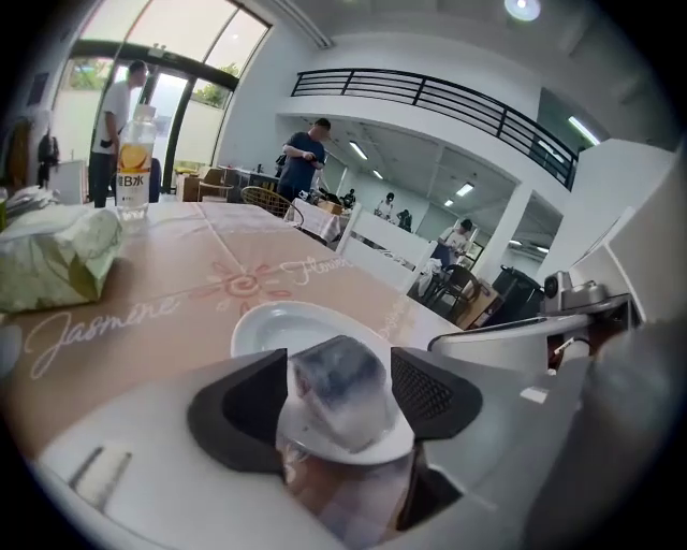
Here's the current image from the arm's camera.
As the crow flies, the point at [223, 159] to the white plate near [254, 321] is 4.08 m.
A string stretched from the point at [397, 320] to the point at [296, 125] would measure 5.06 m.
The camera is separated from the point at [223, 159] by 2.46 m.
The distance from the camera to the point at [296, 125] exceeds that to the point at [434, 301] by 1.08 m.
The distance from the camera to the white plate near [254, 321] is 0.12 m.
